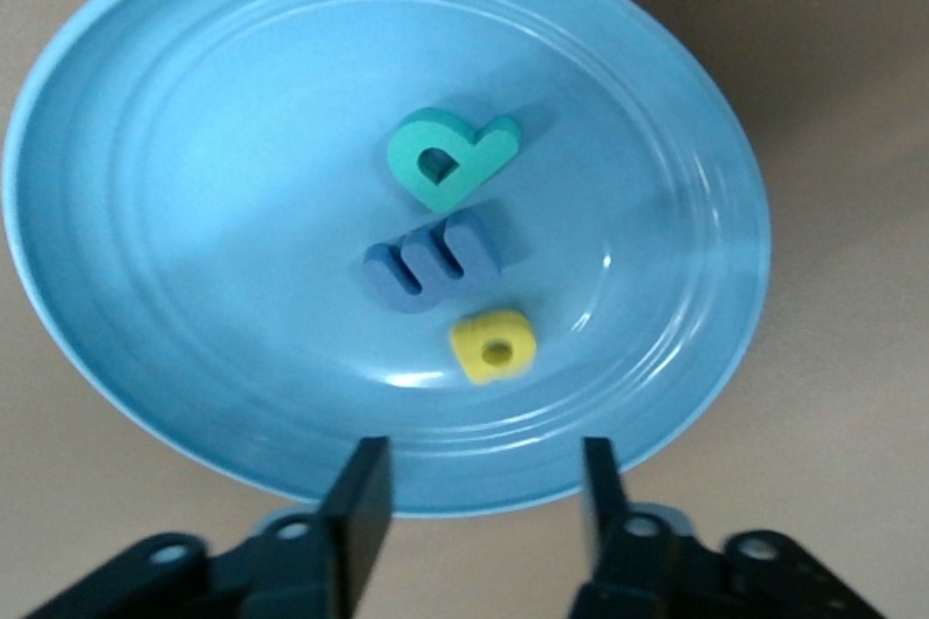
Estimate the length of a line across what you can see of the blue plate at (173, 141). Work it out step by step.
Actual span ~ 18.4 cm
Opposite edges: (4, 157), (769, 268)
Span in pixels = sqrt((769 - 4)**2 + (268 - 157)**2) = 773 px
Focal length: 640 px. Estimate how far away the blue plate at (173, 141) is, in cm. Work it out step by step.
Depth = focal length * actual span / span in pixels = 640 * 18.4 / 773 = 15.2 cm
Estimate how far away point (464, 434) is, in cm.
22.7
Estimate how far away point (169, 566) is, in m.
0.103
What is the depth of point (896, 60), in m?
0.166
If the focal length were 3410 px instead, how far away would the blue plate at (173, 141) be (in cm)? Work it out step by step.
Depth = focal length * actual span / span in pixels = 3410 * 18.4 / 773 = 81.2 cm
